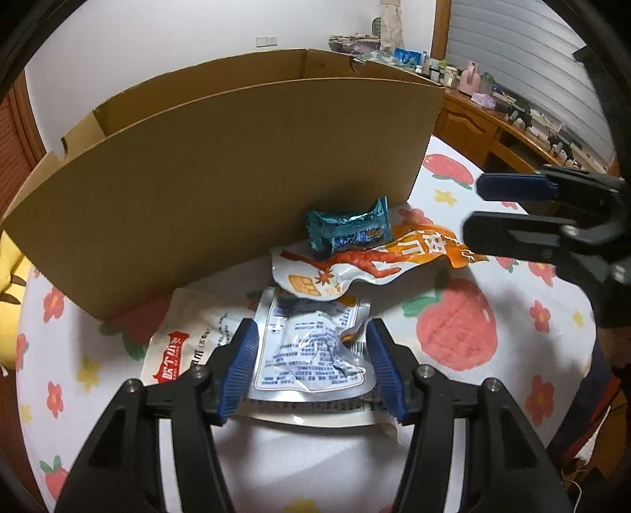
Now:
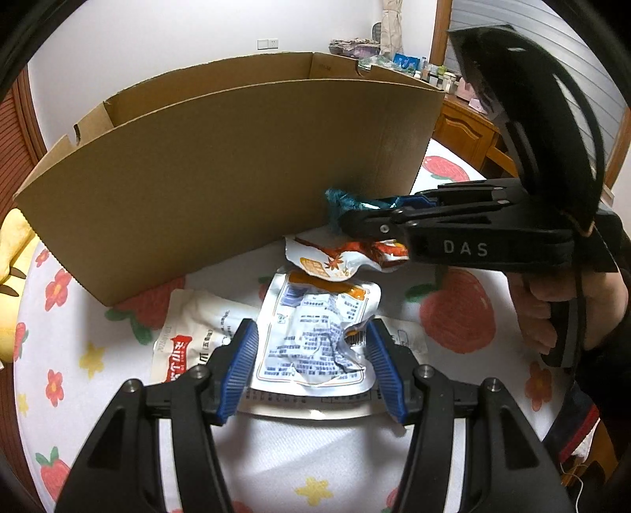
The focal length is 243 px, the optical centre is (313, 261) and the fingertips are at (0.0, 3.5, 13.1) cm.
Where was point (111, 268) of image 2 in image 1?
[100, 286]
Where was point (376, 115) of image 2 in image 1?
[369, 114]
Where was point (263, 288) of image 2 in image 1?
[252, 302]
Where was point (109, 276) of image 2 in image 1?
[101, 291]
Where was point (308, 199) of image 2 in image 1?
[301, 204]
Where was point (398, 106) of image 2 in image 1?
[395, 104]
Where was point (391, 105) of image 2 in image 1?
[387, 103]
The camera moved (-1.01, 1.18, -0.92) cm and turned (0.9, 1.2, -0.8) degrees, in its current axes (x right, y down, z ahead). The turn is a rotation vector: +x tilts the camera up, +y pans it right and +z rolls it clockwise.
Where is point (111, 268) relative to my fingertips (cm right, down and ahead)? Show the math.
In image 1: (100, 286)
Lens distortion: too large to triangulate
Estimated depth: about 12.1 cm
Right of the camera: about -13.5 cm
Down from the camera: about 0.5 cm
From the fingertips = (right, down, depth) - fingertips = (-13.5, 0.5, 12.1) - (0.0, 3.5, 13.1) = (-13.5, -3.0, -1.0) cm
Is that point where the fingertips would close? no
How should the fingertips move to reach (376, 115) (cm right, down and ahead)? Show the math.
In image 1: (369, 114)
Lens distortion: too large to triangulate
Estimated depth: about 13.3 cm
Right of the camera: about 4.2 cm
Down from the camera: about -9.5 cm
From the fingertips = (right, down, depth) - fingertips = (4.2, -9.5, 13.3) - (0.0, 3.5, 13.1) = (4.2, -13.0, 0.2) cm
Is that point where the fingertips would close? no
